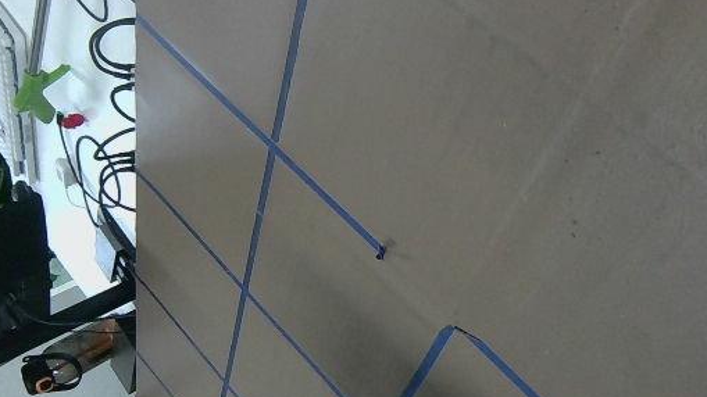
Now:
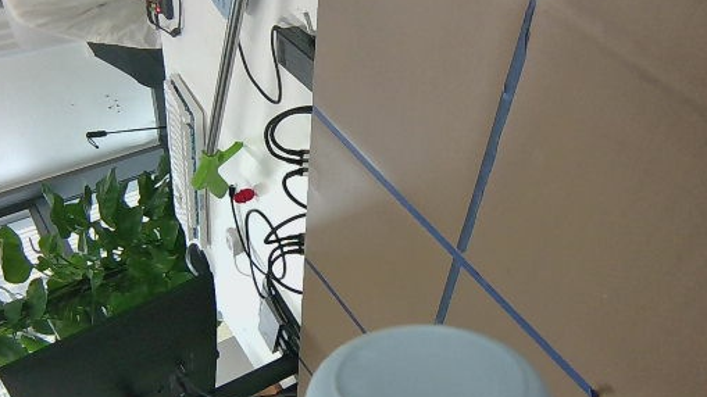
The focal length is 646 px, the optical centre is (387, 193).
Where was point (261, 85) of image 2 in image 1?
[86, 2]
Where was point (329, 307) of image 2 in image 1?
[163, 217]
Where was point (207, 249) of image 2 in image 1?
[36, 185]
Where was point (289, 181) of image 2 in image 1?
[117, 95]
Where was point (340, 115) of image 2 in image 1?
[163, 22]
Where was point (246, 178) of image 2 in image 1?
[74, 103]
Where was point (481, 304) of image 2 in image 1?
[293, 187]
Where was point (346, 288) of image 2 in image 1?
[177, 194]
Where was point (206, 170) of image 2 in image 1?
[29, 91]
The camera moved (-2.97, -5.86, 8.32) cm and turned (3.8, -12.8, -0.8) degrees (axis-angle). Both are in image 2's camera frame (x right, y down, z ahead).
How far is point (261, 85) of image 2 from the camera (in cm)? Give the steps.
In image 1: (86, 2)
Lens distortion: small
With the camera's turn undone = (86, 2) rotated by (-3.8, 12.8, 0.8) degrees = (253, 57)
Shift in y = 57 - 85 = -28 px
Pixels from centre = 57 - 193 = -136 px
Depth = (focal length * move down - pixels from centre * move ahead) / shift = (646 * (-5.86) - (-136) * 8.32) / (-28) = (-3785.56 - (-1131.52)) / (-28) = -2654.04 / (-28) = 94.8 cm
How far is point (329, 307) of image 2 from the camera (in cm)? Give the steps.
In image 1: (163, 217)
Lens distortion: small
With the camera's turn undone = (163, 217) rotated by (-3.8, 12.8, 0.8) degrees = (314, 256)
Shift in y = 256 - 307 = -51 px
Pixels from centre = 256 - 193 = 63 px
Depth = (focal length * move down - pixels from centre * move ahead) / shift = (646 * (-5.86) - 63 * 8.32) / (-51) = (-3785.56 - 524.16) / (-51) = -4309.72 / (-51) = 84.5 cm
